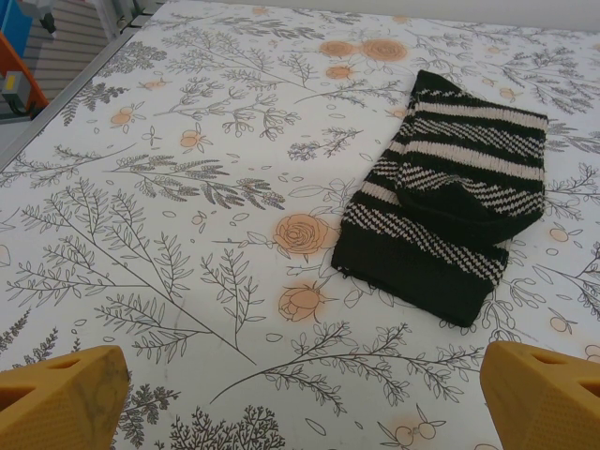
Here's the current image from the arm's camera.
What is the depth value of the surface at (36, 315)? 0.167 m or so.
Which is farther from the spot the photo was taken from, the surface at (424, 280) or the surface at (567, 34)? The surface at (567, 34).
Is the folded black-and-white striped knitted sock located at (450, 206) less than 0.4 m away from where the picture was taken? Yes.
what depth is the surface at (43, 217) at It's 0.203 m away.
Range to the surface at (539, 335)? I'd say 0.162 m.
